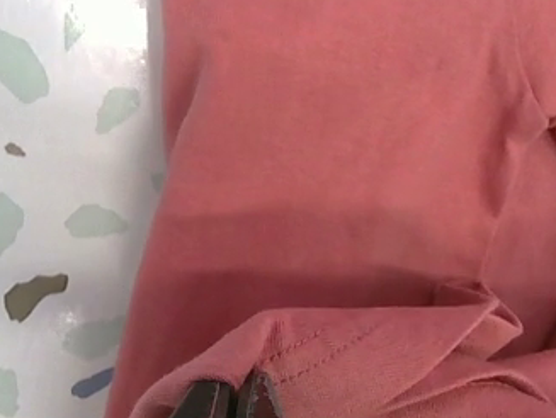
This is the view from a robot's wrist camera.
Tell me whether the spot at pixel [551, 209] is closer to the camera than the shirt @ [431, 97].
no
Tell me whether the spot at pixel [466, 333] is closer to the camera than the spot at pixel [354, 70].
yes
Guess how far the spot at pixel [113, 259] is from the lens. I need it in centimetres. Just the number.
19.2
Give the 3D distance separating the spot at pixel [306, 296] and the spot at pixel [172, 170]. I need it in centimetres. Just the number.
5.8
